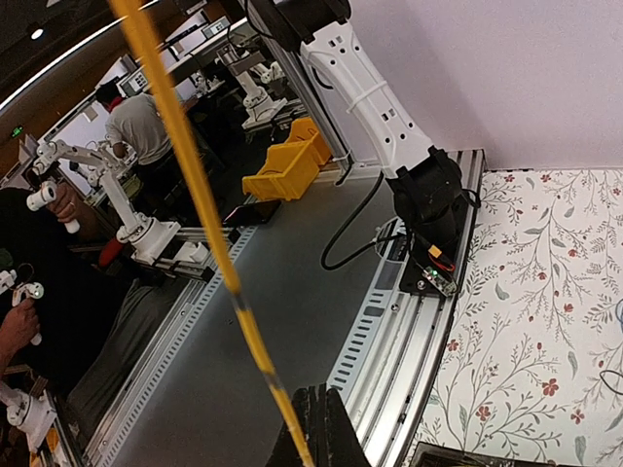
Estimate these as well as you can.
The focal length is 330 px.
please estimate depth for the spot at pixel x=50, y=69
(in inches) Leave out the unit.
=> 122.0
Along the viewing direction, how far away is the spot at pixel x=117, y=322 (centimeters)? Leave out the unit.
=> 79.5
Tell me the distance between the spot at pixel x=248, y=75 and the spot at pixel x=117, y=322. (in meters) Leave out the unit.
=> 0.973
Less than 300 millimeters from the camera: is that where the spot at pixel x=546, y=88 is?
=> no
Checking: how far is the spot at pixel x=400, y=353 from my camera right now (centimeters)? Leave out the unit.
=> 38.1
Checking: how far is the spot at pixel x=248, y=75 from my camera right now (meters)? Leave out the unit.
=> 1.159
